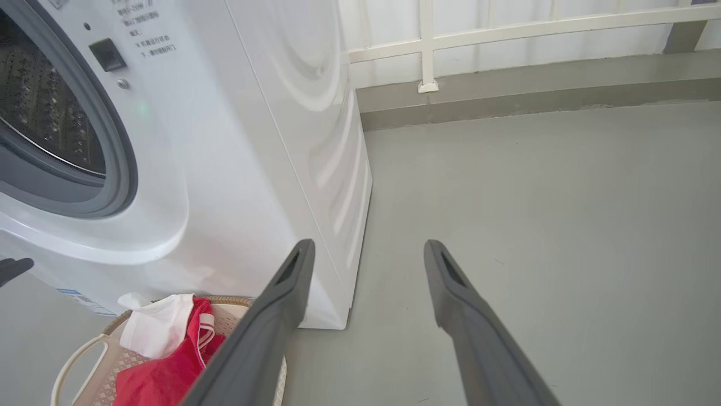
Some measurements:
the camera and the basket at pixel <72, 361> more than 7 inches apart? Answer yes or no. yes
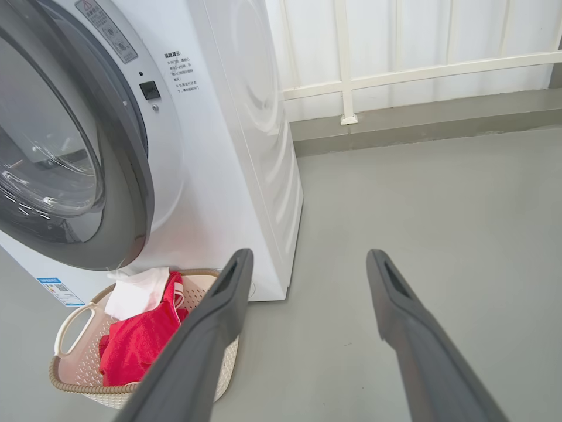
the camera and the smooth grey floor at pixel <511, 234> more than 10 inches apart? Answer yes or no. yes
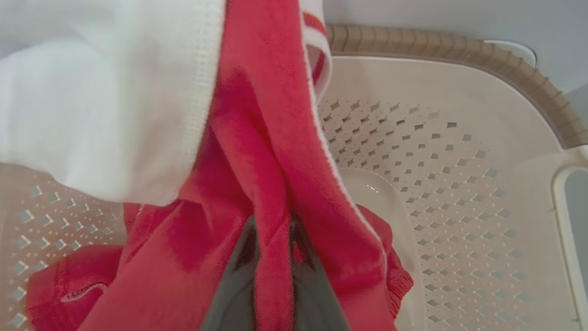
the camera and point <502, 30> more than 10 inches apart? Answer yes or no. no
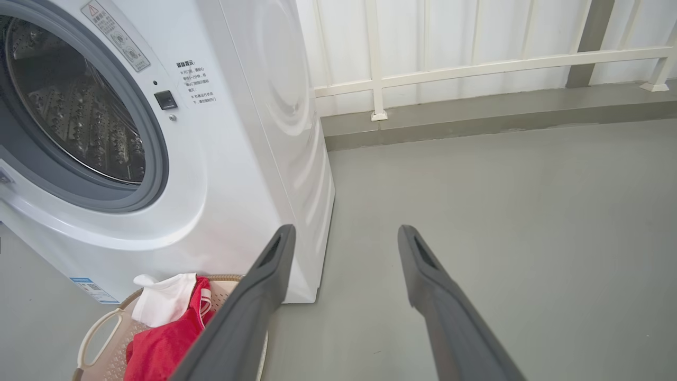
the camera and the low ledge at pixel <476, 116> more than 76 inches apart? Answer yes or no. no
